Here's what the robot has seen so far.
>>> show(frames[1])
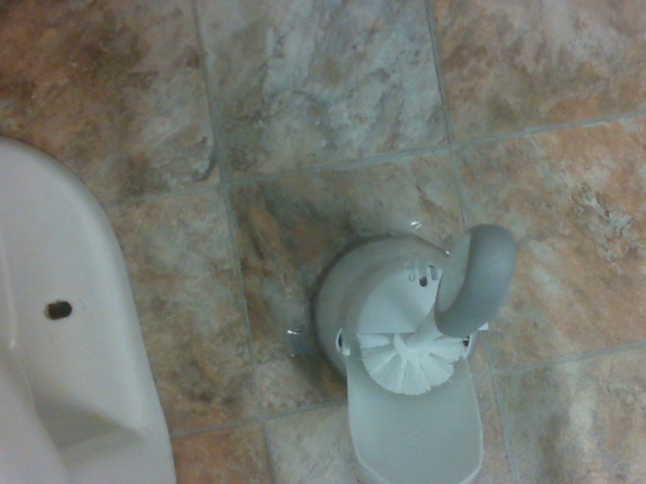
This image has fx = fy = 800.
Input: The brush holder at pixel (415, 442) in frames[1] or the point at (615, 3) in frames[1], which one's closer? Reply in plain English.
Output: The brush holder at pixel (415, 442) in frames[1] is nearer.
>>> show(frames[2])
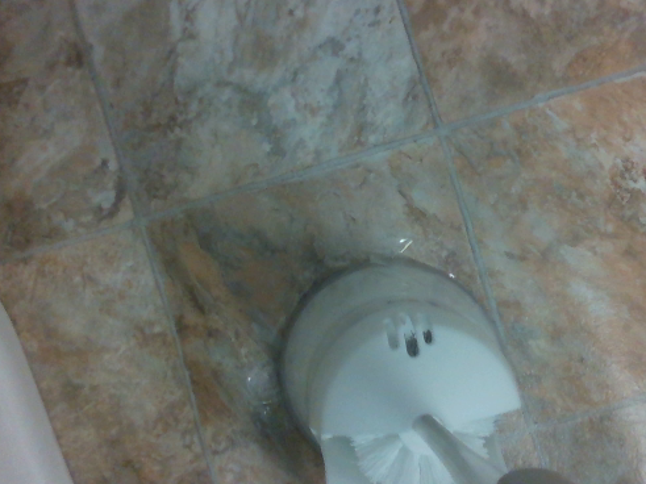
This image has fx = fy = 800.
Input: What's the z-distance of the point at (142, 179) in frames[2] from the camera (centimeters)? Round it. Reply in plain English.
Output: Estimated at 51 centimeters.
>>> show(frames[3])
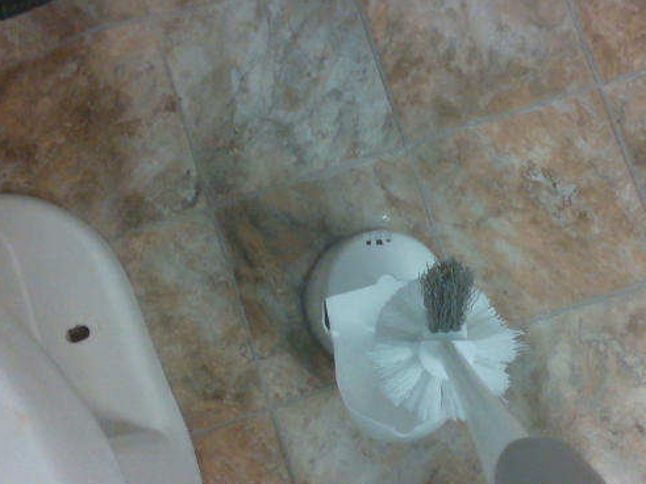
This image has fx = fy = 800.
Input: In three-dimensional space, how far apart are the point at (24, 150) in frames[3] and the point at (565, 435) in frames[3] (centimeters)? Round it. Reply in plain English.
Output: My estimate is 58 centimeters.
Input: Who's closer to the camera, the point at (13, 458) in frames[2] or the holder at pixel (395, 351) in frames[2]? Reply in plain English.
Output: The nearer one is the holder at pixel (395, 351) in frames[2].
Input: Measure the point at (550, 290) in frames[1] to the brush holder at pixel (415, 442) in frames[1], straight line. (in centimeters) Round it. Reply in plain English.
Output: About 21 centimeters, straight-line.
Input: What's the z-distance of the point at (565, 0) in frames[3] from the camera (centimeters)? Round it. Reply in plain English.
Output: Roughly 79 centimeters.
